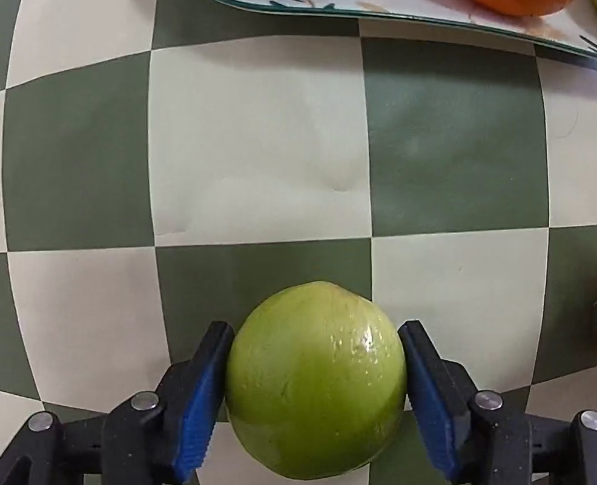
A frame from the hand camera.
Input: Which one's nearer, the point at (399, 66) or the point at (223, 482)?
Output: The nearer one is the point at (399, 66).
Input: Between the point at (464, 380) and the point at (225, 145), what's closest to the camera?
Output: That would be the point at (464, 380).
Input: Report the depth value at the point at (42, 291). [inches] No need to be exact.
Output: I'd estimate 5in.
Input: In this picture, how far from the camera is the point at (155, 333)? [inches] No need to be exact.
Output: It's 5in away.
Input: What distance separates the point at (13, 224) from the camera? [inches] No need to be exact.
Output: About 5in from the camera.
